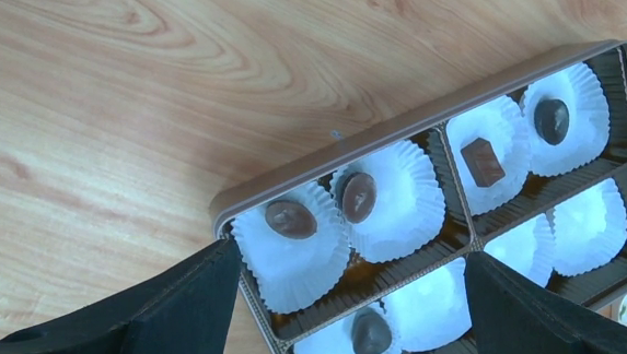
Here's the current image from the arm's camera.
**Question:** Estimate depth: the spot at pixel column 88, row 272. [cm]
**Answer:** 31.8 centimetres.

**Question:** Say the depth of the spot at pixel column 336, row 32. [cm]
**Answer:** 32.8 centimetres.

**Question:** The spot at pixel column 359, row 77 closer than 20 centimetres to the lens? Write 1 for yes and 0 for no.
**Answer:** 0

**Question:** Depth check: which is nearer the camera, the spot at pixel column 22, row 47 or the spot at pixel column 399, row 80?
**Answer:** The spot at pixel column 22, row 47.

